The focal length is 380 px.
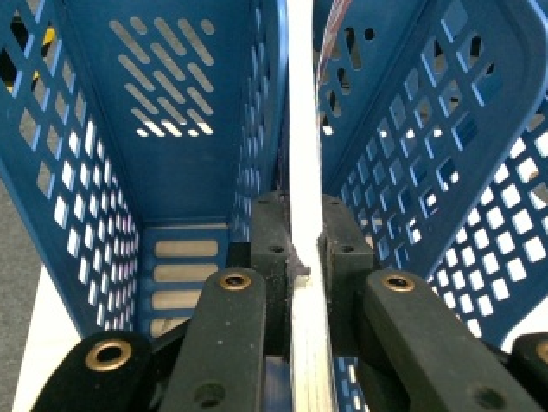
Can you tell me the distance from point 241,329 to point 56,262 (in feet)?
0.392

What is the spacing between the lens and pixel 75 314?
6.65 inches

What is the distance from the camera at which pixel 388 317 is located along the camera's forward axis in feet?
0.214

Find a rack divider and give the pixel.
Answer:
[261, 103]

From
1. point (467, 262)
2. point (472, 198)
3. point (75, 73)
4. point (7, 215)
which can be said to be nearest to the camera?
point (472, 198)

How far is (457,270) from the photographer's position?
290mm

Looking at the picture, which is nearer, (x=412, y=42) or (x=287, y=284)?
(x=287, y=284)

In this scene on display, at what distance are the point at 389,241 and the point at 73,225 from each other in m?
0.168

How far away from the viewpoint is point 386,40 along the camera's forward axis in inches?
7.89

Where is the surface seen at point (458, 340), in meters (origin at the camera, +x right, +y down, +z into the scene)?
(0.029, 0.021, 0.059)

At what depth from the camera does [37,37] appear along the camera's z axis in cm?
13.4

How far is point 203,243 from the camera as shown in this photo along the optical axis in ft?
1.186

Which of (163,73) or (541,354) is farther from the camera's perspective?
(163,73)

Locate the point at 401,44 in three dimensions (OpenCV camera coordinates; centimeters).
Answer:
(6.7, -8.5, 19.9)

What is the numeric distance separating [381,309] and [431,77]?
5.76 inches

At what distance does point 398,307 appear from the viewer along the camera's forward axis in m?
0.068

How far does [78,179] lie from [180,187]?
0.135 m

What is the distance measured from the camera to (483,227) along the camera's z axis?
26.4 cm
